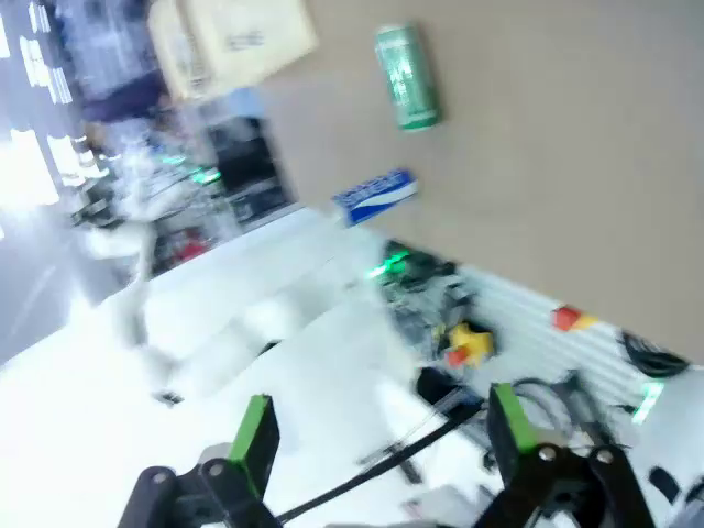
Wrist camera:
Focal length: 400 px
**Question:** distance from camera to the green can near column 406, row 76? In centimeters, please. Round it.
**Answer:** 44 cm

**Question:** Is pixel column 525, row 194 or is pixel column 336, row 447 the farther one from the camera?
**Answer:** pixel column 336, row 447

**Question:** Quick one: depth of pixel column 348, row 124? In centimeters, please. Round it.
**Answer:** 67 cm

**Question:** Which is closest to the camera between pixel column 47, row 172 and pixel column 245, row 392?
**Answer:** pixel column 245, row 392

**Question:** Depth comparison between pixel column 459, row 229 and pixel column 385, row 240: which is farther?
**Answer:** pixel column 385, row 240

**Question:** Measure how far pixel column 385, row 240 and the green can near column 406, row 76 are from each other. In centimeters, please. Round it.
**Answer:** 59 cm

